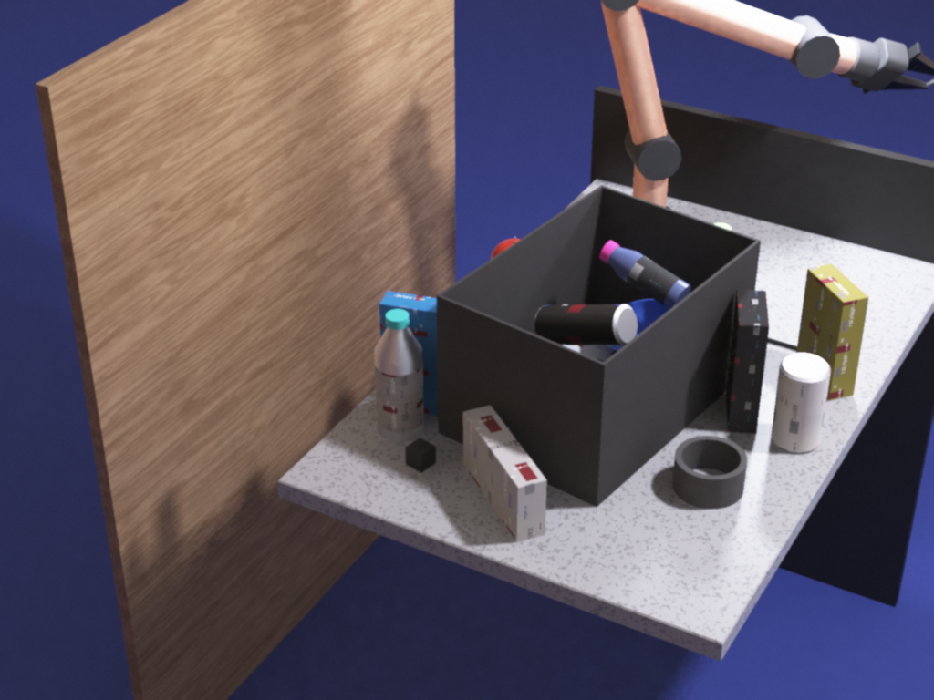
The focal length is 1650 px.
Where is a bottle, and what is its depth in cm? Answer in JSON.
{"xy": [645, 274], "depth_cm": 224.2}
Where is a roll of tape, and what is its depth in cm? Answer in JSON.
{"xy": [708, 485], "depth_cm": 208.8}
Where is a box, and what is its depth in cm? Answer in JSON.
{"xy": [504, 473], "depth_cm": 204.0}
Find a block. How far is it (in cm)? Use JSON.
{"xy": [420, 455], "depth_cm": 215.7}
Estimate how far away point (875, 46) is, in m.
2.563
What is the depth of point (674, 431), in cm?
222.8
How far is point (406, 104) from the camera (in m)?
2.790
